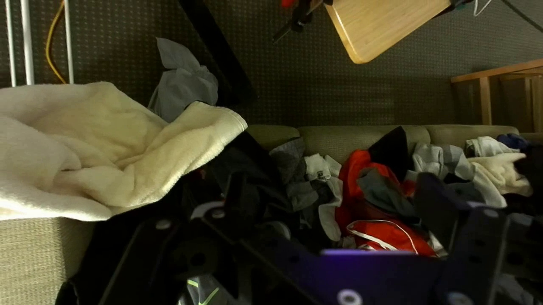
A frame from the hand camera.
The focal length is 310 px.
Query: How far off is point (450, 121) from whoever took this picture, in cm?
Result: 185.8 cm.
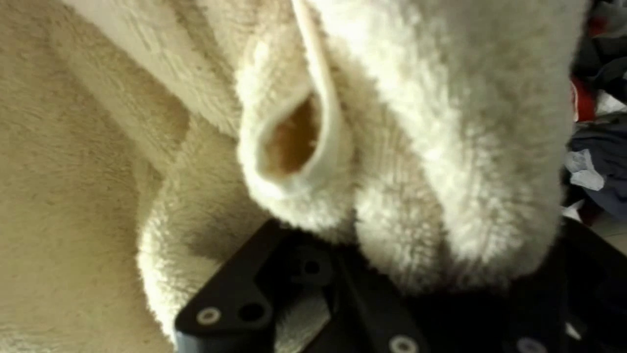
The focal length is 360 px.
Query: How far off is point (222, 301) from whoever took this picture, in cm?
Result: 9.0 cm.
